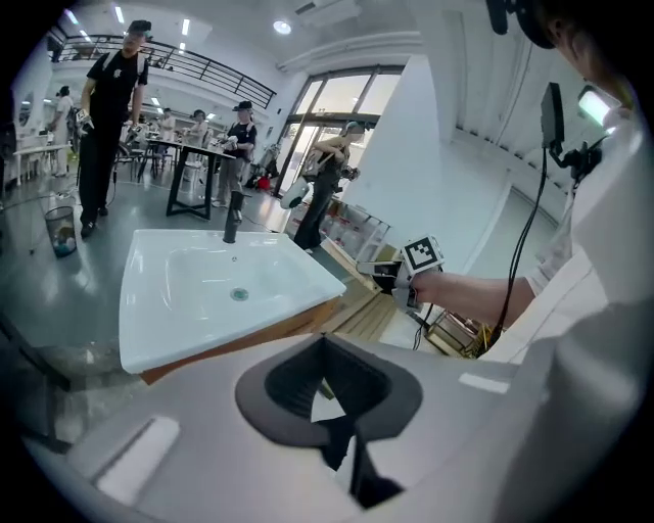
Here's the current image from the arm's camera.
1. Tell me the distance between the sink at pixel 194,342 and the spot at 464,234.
~2.66 meters.
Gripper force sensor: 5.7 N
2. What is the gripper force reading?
The gripper force reading is 5.7 N.
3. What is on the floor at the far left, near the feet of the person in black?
A trash bin
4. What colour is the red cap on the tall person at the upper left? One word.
Black
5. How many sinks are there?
There is one sink.
